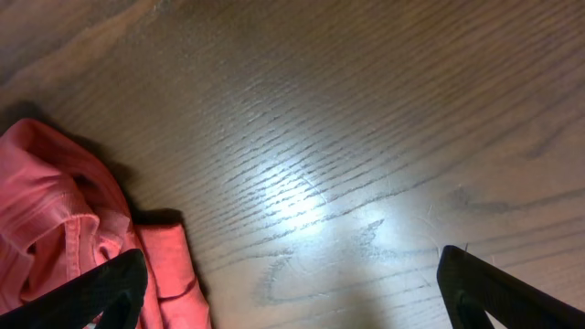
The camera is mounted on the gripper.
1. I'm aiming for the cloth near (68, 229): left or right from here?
Confirmed: left.
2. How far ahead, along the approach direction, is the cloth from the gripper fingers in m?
Estimated 0.078 m.
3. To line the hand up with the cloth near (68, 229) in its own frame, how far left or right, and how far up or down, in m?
You'd move 0.140 m left and 0.044 m down.
